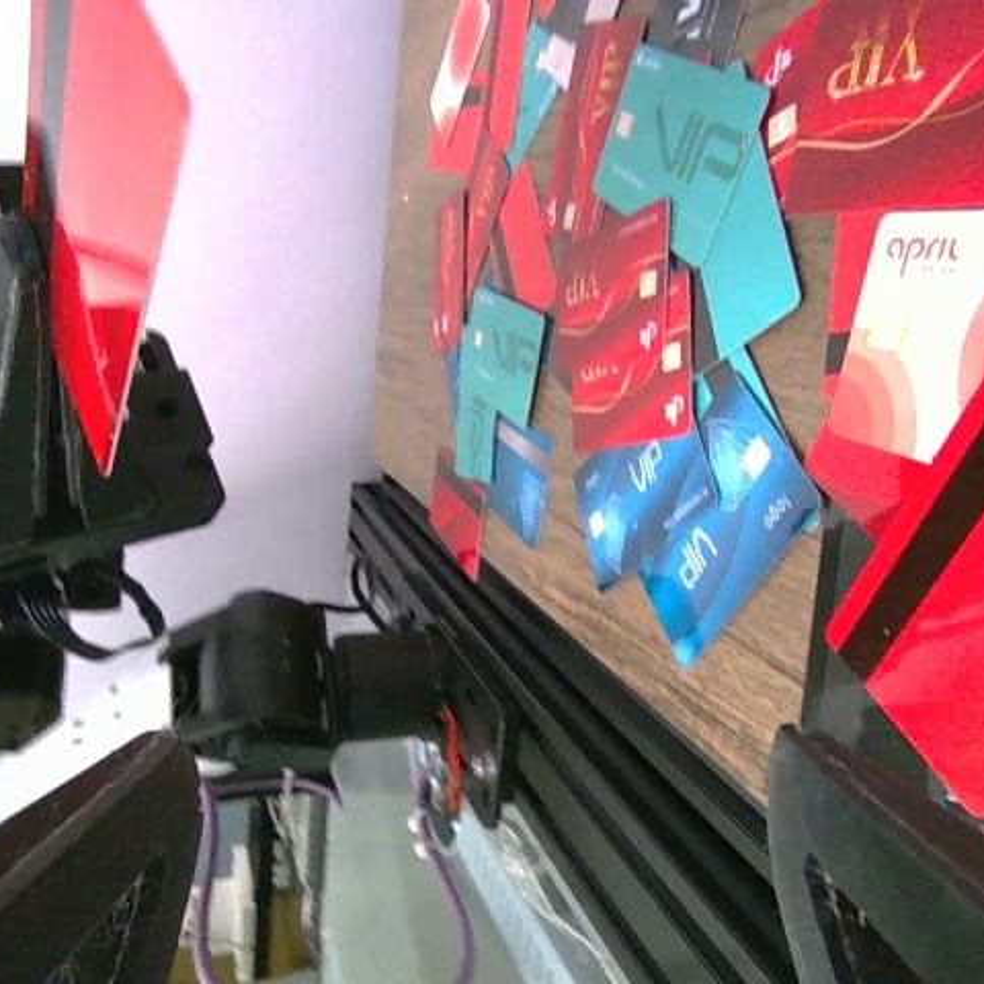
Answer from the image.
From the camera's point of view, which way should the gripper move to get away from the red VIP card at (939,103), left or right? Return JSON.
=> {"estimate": "left"}
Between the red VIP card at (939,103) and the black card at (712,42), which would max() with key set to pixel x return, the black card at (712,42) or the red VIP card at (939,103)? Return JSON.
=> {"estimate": "the red VIP card"}
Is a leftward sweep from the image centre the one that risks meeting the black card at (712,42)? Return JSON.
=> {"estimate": "no"}
